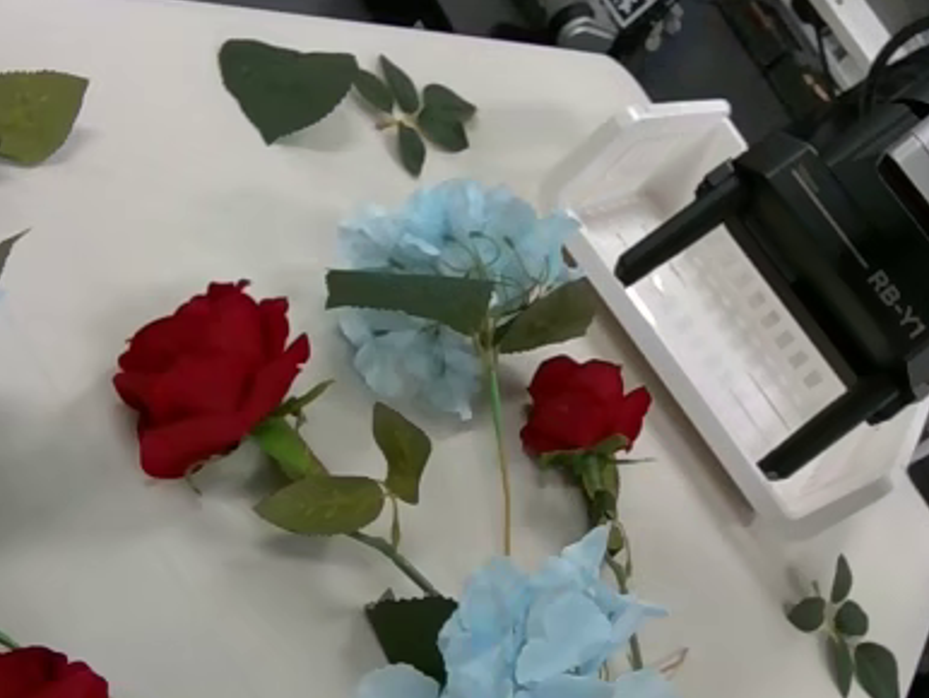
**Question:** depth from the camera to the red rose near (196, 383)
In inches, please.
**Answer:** 15.5 inches

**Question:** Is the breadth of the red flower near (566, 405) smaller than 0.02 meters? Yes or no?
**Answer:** no

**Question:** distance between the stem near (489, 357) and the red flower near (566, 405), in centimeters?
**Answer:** 5.8 centimeters

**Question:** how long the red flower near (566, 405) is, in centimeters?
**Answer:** 8.3 centimeters

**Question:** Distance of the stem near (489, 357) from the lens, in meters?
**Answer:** 0.598 meters

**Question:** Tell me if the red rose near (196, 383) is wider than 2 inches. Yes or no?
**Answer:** yes

